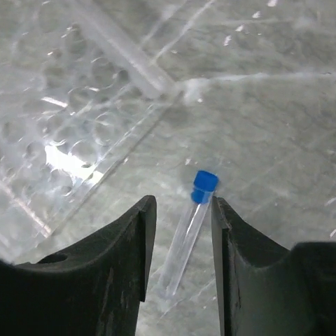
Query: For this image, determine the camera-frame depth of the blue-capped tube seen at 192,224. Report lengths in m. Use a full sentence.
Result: The blue-capped tube seen at 192,224 lies at roughly 0.19 metres from the camera.
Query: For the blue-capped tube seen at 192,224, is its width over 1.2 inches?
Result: No
